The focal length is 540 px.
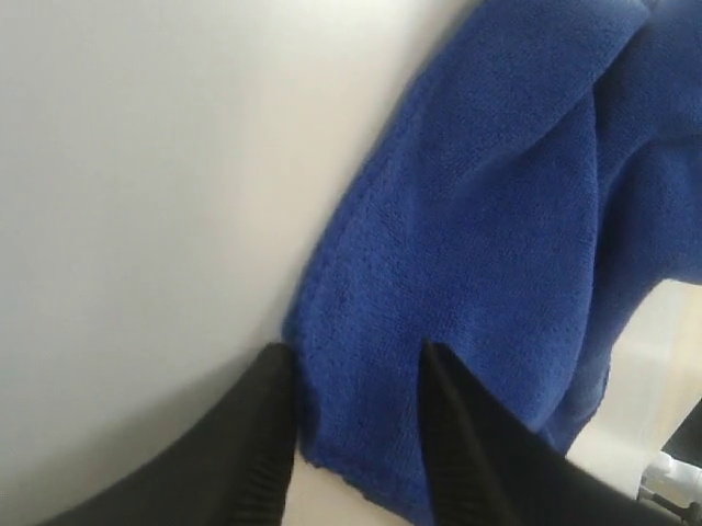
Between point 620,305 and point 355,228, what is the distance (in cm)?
13.2

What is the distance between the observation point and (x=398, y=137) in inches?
5.09

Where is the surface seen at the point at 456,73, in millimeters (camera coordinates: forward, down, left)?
(140, -42, -28)

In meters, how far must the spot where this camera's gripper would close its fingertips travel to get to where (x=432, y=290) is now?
0.038

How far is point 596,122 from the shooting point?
17.4 cm

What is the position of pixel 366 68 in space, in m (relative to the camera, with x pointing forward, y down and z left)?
(0.125, -0.039, -0.004)

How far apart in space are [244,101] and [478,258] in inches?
3.29

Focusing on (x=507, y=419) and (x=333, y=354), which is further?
(x=333, y=354)

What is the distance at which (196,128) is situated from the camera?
0.321 ft

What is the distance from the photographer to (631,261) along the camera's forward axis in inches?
7.52

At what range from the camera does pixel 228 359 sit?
112 millimetres

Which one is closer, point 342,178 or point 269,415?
point 269,415

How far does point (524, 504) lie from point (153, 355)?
67mm

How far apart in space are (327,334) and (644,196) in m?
0.124

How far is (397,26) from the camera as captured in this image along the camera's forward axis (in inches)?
5.10

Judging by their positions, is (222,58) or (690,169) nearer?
(222,58)

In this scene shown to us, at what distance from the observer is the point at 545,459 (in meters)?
0.073

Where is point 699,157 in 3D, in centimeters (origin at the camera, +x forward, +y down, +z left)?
(17.6, -2.6, -11.3)

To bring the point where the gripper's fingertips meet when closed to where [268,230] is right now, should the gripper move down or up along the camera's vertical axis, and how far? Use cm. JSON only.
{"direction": "up", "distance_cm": 3.4}

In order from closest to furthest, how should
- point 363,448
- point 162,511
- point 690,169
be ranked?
1. point 162,511
2. point 363,448
3. point 690,169

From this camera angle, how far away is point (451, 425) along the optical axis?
0.289 ft

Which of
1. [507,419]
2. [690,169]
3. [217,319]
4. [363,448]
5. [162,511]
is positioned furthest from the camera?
[690,169]

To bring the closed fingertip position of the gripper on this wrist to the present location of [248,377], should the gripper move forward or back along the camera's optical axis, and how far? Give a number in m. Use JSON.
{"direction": "back", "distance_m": 0.022}

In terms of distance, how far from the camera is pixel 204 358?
107mm

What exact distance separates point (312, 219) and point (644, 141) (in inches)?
4.62

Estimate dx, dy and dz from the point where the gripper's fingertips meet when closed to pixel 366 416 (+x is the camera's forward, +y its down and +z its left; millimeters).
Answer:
(15, 13, -3)
